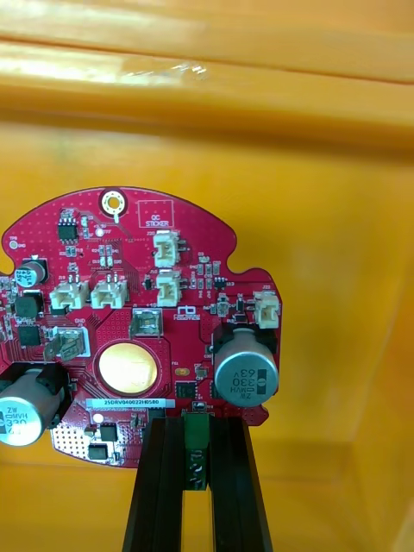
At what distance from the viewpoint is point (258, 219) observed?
0.205 m

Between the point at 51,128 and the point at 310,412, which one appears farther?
the point at 310,412

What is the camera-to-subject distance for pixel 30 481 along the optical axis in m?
0.262

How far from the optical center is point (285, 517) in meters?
0.253

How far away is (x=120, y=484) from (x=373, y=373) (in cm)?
21.0

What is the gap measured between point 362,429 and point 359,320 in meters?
0.090

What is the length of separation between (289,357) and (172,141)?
0.163 meters

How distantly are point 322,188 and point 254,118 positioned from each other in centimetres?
8.0

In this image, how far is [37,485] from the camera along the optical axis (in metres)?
0.261

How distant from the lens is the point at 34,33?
120 mm

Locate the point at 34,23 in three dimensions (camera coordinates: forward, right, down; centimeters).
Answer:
(11.9, -5.8, -8.6)

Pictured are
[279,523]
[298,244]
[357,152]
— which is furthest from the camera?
[279,523]

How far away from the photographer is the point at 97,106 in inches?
5.42

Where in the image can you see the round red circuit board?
[129, 318]

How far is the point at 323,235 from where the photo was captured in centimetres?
20.9

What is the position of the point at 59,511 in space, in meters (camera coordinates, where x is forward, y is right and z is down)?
(0.248, -0.103, 0.180)

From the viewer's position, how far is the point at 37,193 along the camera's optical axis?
0.196 meters

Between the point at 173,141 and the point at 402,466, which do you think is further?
the point at 402,466
